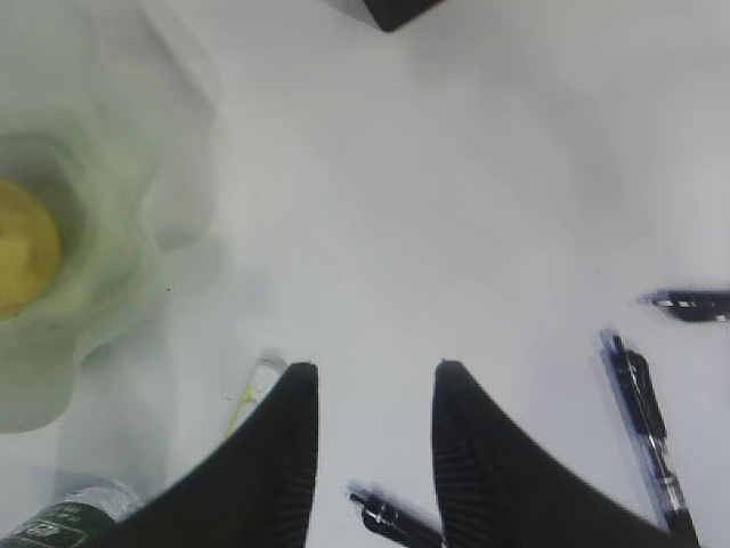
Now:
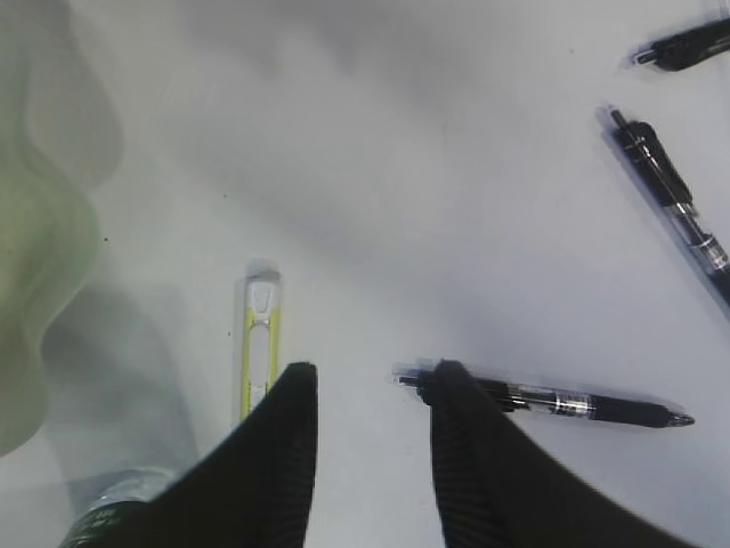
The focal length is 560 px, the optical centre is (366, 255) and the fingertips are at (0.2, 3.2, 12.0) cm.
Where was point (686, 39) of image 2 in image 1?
[700, 299]
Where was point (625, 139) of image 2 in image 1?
[619, 364]
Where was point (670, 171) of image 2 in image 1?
[651, 405]
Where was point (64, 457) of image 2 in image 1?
[65, 450]
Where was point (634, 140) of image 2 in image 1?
[628, 367]
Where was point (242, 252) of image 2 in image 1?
[267, 337]
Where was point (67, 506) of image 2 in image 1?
[50, 488]
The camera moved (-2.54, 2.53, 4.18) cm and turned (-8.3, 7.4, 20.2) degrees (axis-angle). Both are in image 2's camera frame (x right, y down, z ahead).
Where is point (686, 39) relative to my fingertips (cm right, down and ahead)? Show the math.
Same point in image 1: (700, 299)
Lens distortion: small
Corrected for the turn = (700, 299) rotated by (8.3, -7.4, -20.2) degrees = (595, 119)
Disparity in x = 595 - 686 = -91 px
Pixels from centre = 595 - 366 = 229 px
Depth = (focal length × move right - pixels from centre × move ahead) / disparity = (560 × (-2.54) - 229 × 4.18) / (-91) = (-1422.4 - 957.22) / (-91) = -2379.62 / (-91) = 26.1 cm
Right of the camera ≈ 14.7 cm
Down from the camera ≈ -10.0 cm
From the fingertips = (right, down, depth) - fingertips = (14.7, -10.0, 26.1) - (0.2, 3.2, 12.0) = (14.5, -13.2, 14.1) cm
Between the fingers? no
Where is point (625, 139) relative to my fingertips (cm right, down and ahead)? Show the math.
Same point in image 1: (619, 364)
Lens distortion: small
Corrected for the turn = (619, 364) rotated by (8.3, -7.4, -20.2) degrees = (543, 204)
Disparity in x = 543 - 625 = -82 px
Pixels from centre = 543 - 366 = 177 px
Depth = (focal length × move right - pixels from centre × move ahead) / disparity = (560 × (-2.54) - 177 × 4.18) / (-82) = (-1422.4 - 739.86) / (-82) = -2162.26 / (-82) = 26.4 cm
Right of the camera = (x - centre x) × depth / focal length = (625 - 366) × 26.4 / 560 = 12.2 cm
Down from the camera = (y - centre y) × depth / focal length = (139 - 255) × 26.4 / 560 = -5.5 cm
From the fingertips = (right, down, depth) - fingertips = (12.2, -5.5, 26.4) - (0.2, 3.2, 12.0) = (12.0, -8.7, 14.4) cm
Between the fingers? no
